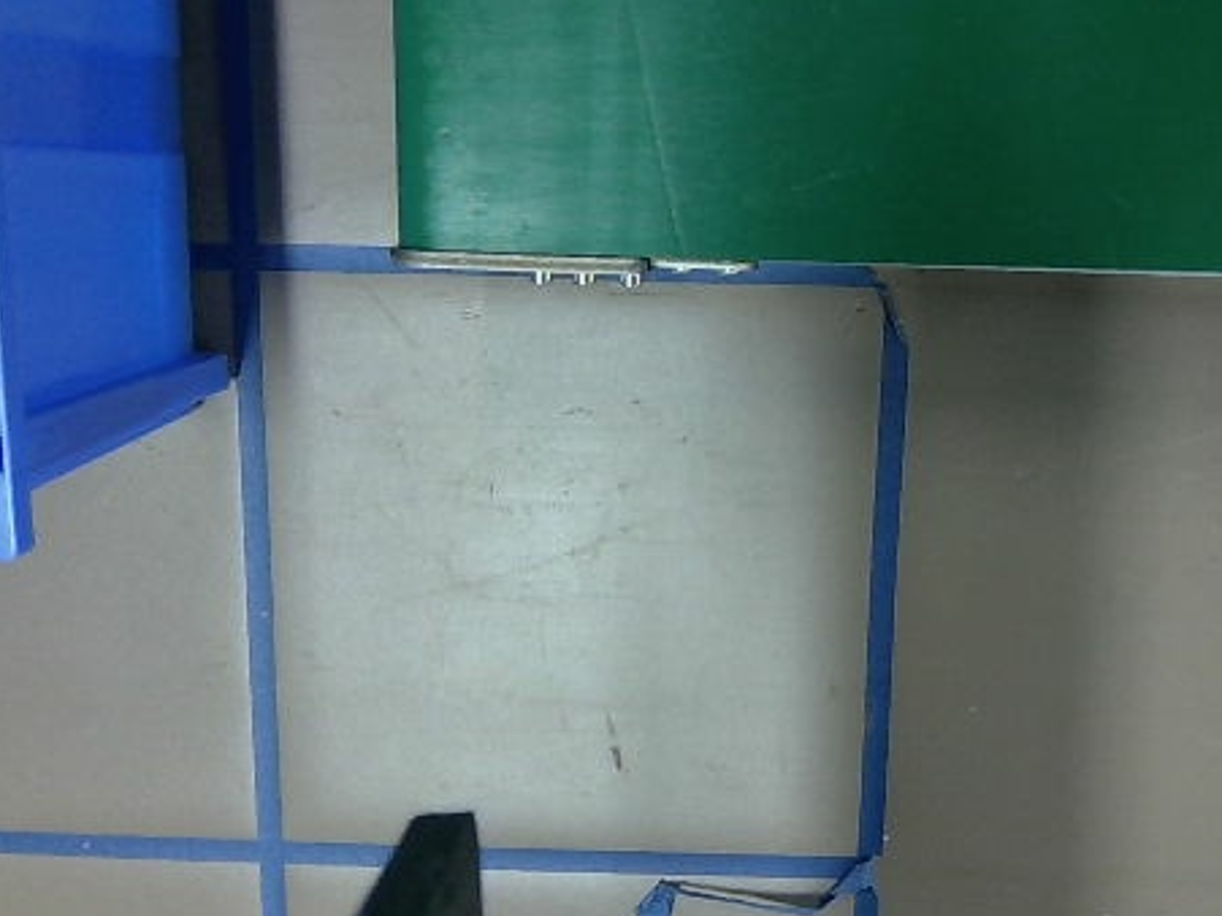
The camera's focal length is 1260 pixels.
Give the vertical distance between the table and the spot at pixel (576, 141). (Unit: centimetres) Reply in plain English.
It's 6.9 cm up.

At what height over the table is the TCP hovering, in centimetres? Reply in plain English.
The drop is 31.4 cm.

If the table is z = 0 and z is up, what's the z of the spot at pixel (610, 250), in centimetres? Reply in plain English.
Its height is 7.0 cm.

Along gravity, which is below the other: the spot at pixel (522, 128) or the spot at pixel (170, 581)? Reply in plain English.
The spot at pixel (170, 581) is lower.

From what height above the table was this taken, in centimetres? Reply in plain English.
The camera is at 46.1 cm.

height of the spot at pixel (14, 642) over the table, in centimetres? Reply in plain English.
It's 0.0 cm up.

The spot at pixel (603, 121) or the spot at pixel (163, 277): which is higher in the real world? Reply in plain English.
It's the spot at pixel (603, 121).

